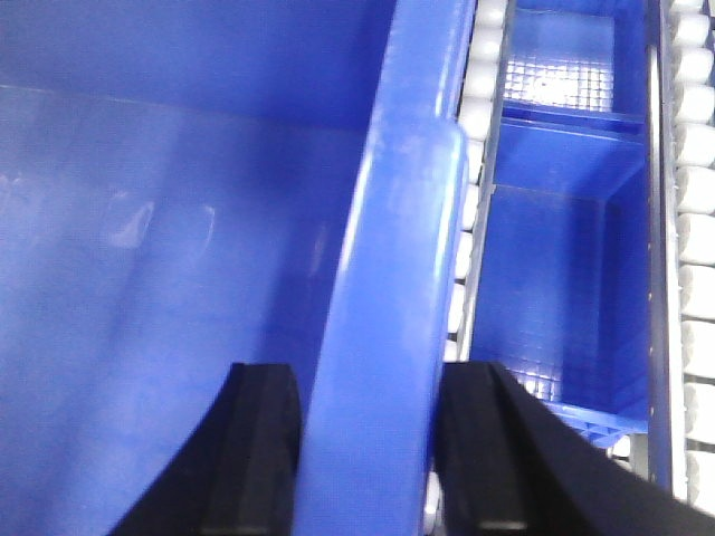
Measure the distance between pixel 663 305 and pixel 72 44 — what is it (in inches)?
14.70

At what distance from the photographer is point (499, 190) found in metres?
0.967

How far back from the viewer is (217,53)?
0.272 meters

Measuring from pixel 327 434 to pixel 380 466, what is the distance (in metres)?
0.011

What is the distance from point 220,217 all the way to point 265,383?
210 millimetres

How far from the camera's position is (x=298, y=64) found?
10.48 inches

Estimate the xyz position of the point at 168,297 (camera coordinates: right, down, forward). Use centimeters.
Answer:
(-9.7, 2.5, 28.3)

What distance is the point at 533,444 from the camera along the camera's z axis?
0.083 m

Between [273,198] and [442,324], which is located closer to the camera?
[442,324]

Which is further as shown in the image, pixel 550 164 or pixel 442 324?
pixel 550 164

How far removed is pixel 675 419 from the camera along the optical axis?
0.294m

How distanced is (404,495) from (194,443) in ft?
0.118

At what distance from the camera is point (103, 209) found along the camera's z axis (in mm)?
306

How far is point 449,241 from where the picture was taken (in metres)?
0.112

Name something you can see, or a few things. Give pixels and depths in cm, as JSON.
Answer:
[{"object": "small blue bin", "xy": [559, 279], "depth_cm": 91.9}]

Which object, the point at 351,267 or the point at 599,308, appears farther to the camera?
the point at 599,308

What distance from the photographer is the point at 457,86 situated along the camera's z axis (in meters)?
0.132

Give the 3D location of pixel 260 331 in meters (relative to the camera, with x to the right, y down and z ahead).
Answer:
(-0.048, 0.041, 0.275)
